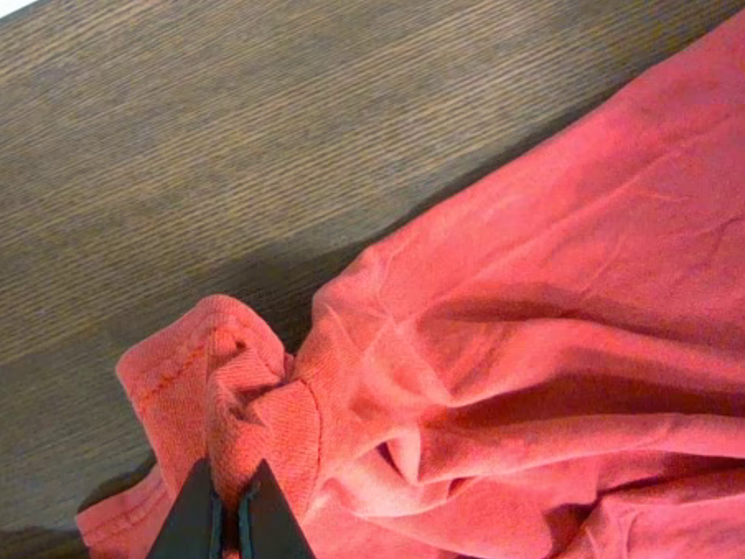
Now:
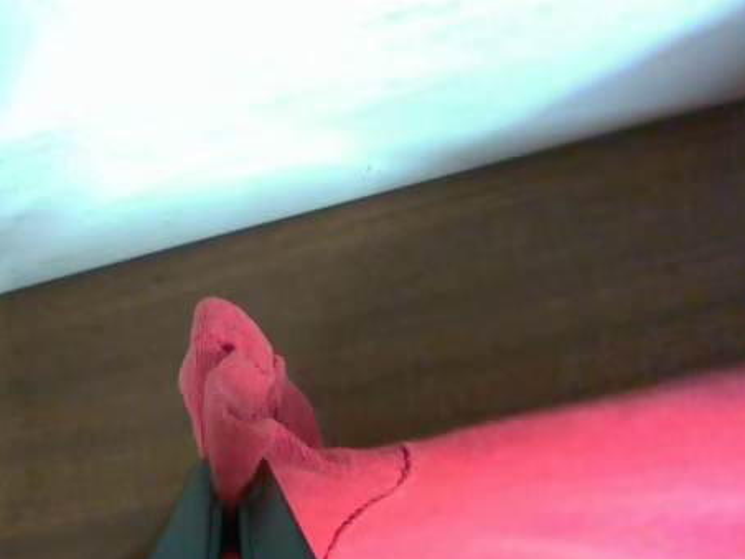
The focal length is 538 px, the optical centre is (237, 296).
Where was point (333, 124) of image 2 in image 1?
out of view
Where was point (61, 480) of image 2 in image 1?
out of view
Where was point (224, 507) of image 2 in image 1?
on the gripper
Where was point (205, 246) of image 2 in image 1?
out of view
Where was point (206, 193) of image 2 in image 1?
out of view
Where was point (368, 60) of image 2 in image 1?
out of view
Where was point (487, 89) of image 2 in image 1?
out of view
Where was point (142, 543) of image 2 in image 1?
out of view
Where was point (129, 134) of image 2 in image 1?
out of view
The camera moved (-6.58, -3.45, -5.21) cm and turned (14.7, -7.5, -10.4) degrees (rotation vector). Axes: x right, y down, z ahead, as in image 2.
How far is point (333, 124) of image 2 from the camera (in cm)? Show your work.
Match in image 1: out of view, so can't triangulate
Depth ~ 25.5 cm
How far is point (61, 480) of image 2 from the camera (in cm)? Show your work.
Match in image 1: out of view, so can't triangulate
Depth ~ 31.4 cm
